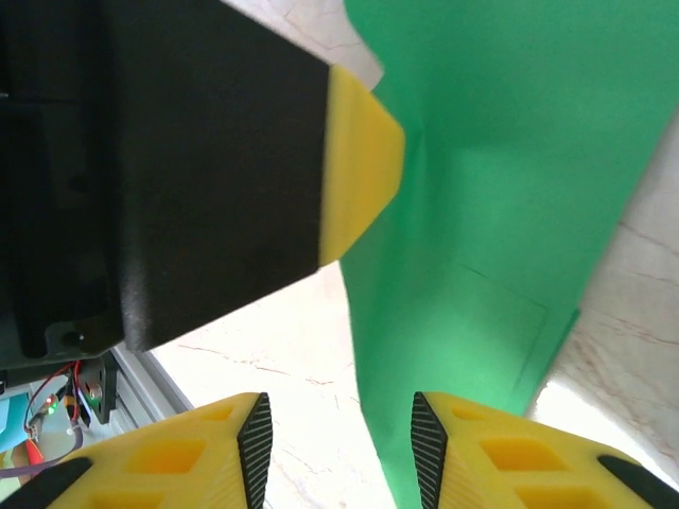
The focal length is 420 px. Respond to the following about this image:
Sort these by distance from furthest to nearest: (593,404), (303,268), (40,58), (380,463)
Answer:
(380,463) → (593,404) → (303,268) → (40,58)

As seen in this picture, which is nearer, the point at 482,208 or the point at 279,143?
the point at 279,143

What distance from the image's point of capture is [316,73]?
6.6 centimetres

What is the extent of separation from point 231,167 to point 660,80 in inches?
3.49

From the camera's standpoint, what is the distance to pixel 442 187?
0.403 feet

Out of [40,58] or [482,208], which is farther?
[482,208]

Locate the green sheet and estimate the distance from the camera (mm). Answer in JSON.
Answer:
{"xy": [488, 212], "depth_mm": 114}

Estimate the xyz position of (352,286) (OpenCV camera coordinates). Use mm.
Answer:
(7, 11, 153)

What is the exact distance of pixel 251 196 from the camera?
68 mm

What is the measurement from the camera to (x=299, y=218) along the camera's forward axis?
0.241 feet

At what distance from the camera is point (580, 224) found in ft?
0.322

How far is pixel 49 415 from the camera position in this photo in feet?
1.379

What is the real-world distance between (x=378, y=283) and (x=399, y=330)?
0.017 m

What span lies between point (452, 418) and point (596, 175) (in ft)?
0.212

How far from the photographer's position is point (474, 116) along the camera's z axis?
114mm

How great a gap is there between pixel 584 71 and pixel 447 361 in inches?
3.33

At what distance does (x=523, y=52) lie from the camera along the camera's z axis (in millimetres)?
104

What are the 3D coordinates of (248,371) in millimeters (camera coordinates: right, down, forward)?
(-43, 58, 209)
